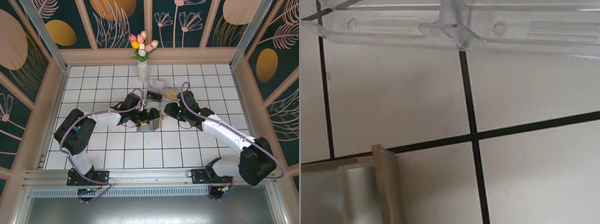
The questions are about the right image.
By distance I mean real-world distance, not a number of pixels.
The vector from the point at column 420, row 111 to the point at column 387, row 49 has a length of 2 inches.
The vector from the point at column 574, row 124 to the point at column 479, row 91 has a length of 2 inches.
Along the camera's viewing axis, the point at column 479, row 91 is 9 inches out.
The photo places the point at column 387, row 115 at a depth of 10 inches.
